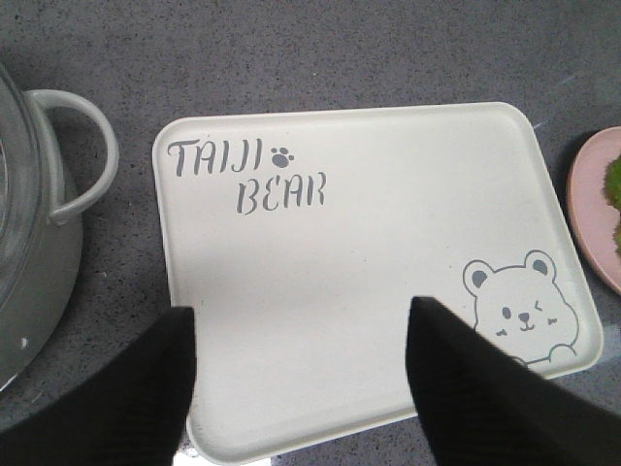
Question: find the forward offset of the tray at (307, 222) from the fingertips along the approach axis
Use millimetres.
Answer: 270

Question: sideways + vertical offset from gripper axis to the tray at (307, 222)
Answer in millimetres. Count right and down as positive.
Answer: (12, 85)

